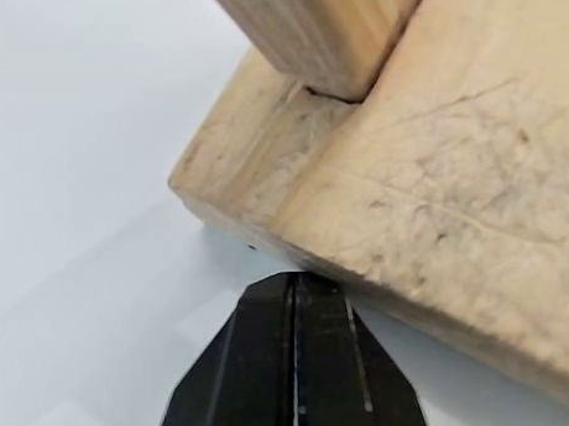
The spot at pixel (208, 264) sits 104 mm from the camera.
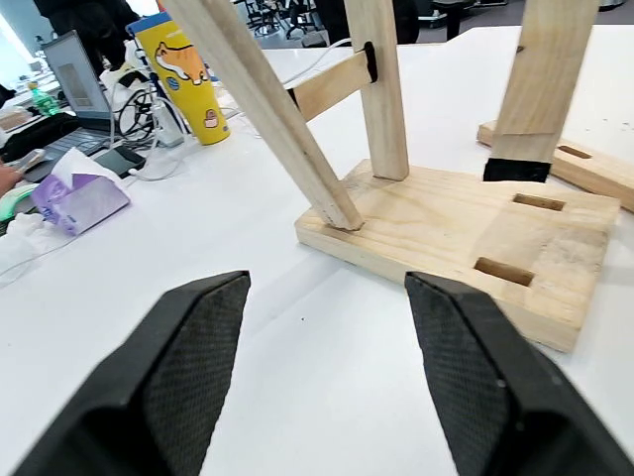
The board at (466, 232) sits 236 mm from the camera.
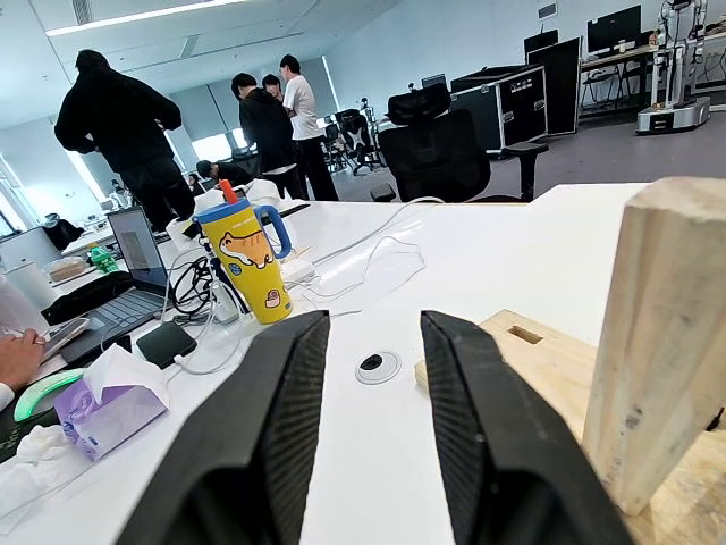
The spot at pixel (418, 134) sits 1717 mm from the camera.
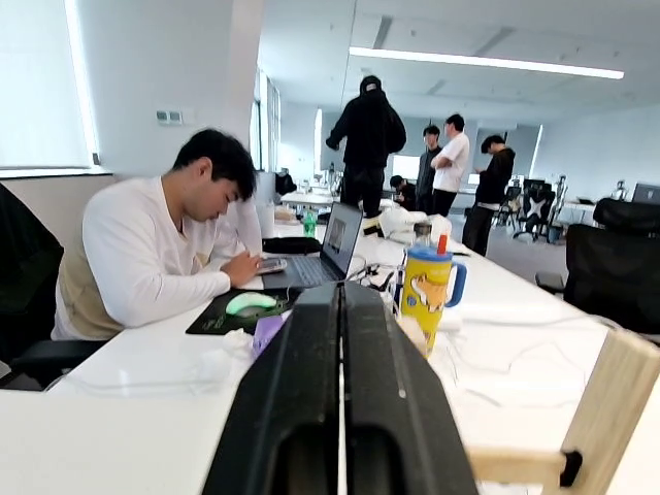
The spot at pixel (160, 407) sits 447 mm from the camera.
